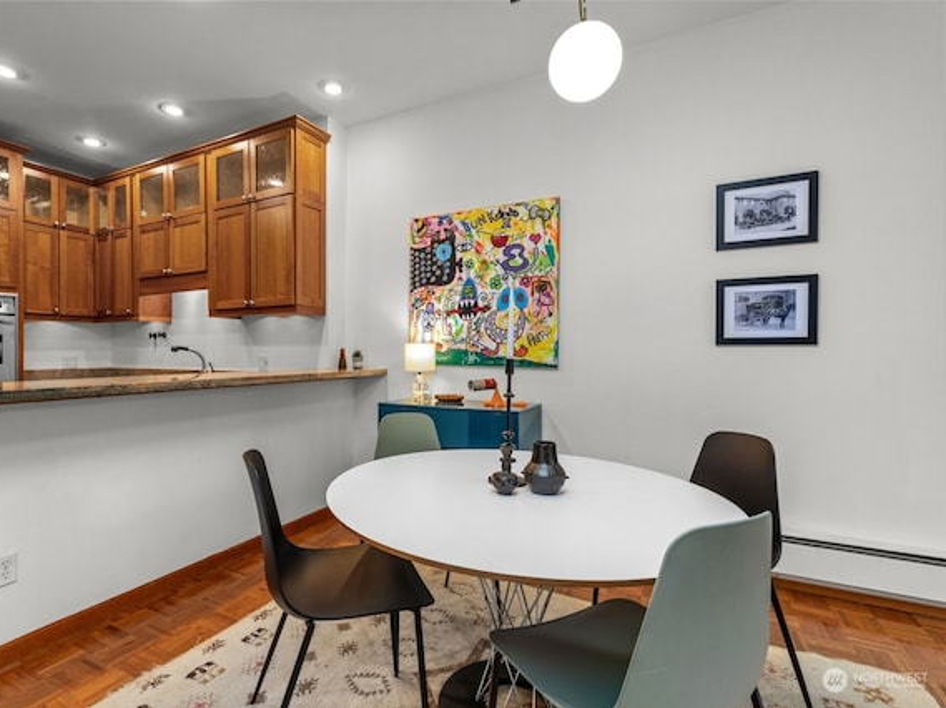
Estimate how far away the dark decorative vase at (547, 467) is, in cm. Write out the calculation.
Opposite edges: (544, 440), (544, 495)
Actual span ≈ 16.1 cm
Apparent span = 495 - 440 = 55 px
Focal length ≈ 480 px
Distance from the camera = focal length * actual span / apparent span = 480 * 16.1 / 55 = 140.5 cm
